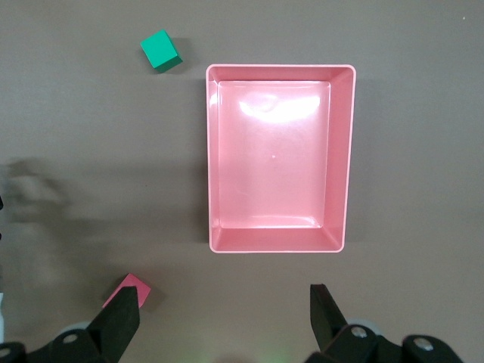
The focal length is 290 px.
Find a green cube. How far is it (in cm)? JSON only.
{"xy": [159, 48], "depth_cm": 50.4}
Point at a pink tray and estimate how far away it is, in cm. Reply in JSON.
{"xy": [280, 120], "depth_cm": 57.5}
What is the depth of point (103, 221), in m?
0.617
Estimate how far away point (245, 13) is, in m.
0.536
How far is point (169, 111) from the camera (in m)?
0.571
